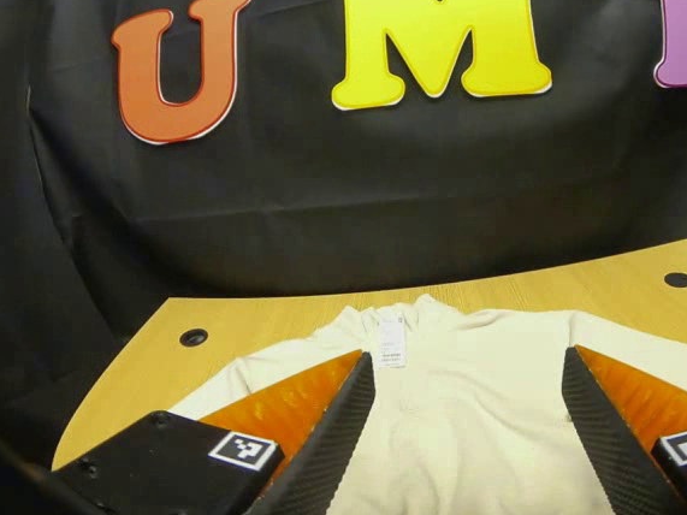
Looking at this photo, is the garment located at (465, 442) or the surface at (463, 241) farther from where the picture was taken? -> surface at (463, 241)
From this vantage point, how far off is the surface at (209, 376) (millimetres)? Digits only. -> 499
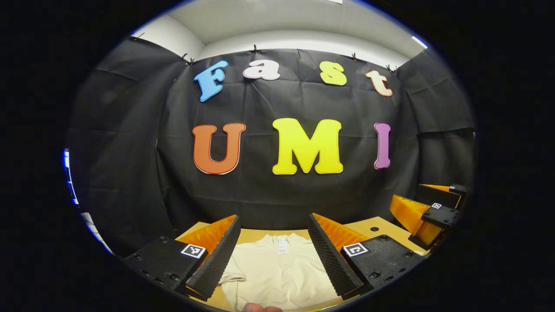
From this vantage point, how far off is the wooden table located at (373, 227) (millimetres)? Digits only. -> 500
